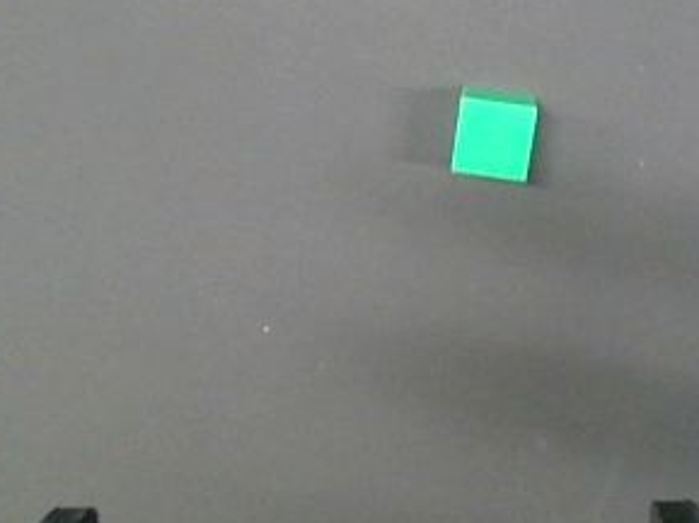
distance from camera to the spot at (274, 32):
45.2 centimetres
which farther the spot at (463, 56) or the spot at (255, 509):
The spot at (255, 509)
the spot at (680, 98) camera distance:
43.3 centimetres
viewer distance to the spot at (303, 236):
48.2 centimetres
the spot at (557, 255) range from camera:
46.7 centimetres
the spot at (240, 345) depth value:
50.6 centimetres
